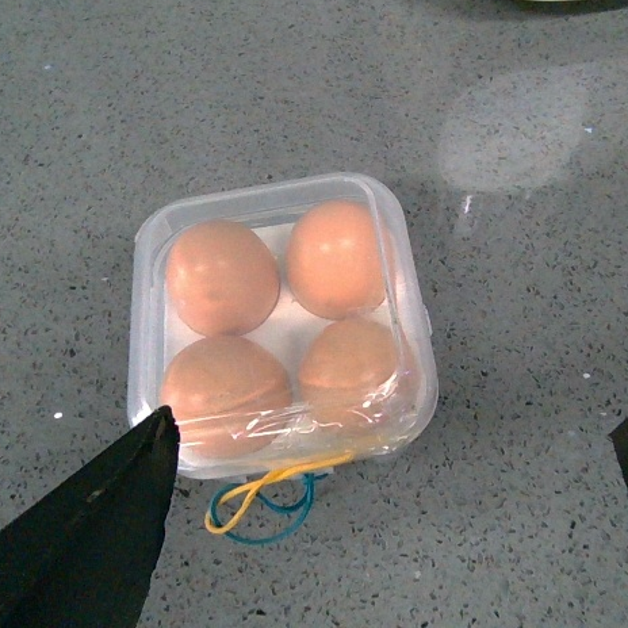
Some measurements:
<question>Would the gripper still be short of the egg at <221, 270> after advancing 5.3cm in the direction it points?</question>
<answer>yes</answer>
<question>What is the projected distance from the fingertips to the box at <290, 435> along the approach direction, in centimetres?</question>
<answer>5</answer>
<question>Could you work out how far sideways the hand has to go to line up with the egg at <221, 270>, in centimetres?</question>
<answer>5 left</answer>
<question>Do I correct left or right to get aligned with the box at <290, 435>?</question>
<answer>left</answer>
